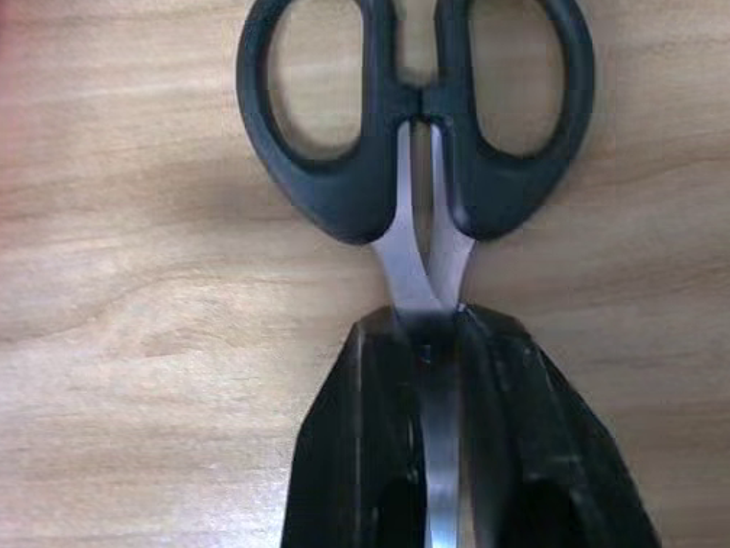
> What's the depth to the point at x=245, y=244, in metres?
0.113
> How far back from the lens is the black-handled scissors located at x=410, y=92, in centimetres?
10.1
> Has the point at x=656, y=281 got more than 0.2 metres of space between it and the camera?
No
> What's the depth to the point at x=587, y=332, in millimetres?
107
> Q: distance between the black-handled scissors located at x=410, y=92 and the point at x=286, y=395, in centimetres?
6.2
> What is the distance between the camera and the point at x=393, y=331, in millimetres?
87
